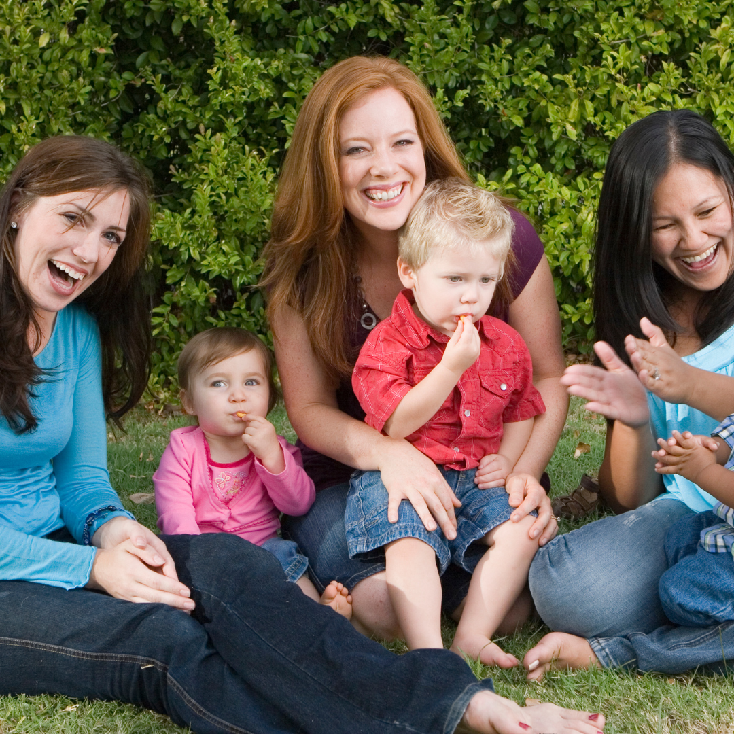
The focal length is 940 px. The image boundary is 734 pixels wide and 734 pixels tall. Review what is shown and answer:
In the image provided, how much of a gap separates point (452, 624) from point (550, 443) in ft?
2.31

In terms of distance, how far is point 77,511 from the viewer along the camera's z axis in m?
3.00

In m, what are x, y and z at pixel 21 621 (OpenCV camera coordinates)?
(-0.92, 0.68, 2.50)

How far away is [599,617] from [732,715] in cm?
52

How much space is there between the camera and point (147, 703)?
251 centimetres

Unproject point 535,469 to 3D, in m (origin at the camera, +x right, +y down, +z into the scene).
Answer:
(0.57, 0.35, 3.19)

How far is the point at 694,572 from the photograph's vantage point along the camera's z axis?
8.75 feet

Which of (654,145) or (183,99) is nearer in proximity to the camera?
(654,145)

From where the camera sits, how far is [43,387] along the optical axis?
2963 millimetres

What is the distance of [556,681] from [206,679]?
976 millimetres

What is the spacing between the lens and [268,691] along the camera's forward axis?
237 centimetres

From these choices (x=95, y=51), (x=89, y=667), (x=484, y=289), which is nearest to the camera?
(x=89, y=667)

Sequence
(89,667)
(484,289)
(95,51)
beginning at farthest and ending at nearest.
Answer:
(95,51)
(484,289)
(89,667)

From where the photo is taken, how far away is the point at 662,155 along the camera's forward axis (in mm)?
2992

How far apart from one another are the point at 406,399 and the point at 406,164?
0.84m

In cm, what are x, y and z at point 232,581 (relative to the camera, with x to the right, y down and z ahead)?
(-37, 59, 259)

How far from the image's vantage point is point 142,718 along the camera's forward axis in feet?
8.13

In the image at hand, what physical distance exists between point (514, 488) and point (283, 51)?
3.61 meters

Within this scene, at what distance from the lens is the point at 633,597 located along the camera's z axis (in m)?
2.82

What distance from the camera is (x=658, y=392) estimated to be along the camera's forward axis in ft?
8.72

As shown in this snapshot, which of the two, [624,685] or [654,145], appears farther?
[654,145]

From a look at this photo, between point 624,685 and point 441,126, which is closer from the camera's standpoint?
point 624,685

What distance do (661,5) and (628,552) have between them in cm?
402
